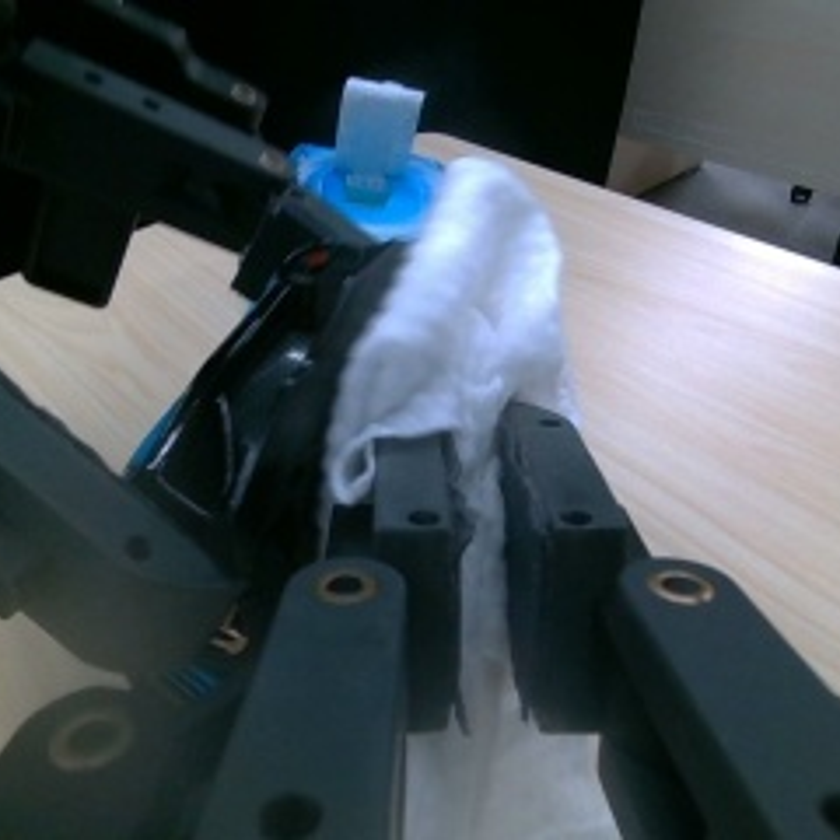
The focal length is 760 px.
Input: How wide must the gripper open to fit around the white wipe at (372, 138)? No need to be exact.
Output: ~0.04 m.
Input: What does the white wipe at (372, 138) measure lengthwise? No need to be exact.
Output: ~0.06 m.
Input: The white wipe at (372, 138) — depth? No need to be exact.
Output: ~0.37 m.
